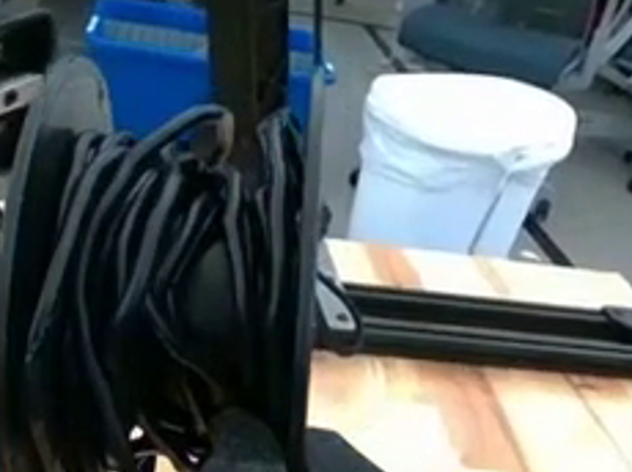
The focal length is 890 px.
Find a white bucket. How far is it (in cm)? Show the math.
Position in the image: (465, 141)
Endpoints: (362, 150), (544, 174)
Size in pixels = √((544 − 362)² + (174 − 150)²) = 184 px
True size ≈ 36.9 cm
Distance from the camera = focal length × true size ÷ size in pixels = 890 × 36.9 ÷ 184 = 178.5 cm
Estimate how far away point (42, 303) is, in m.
0.122
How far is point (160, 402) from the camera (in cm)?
12.4
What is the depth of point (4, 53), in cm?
29.4
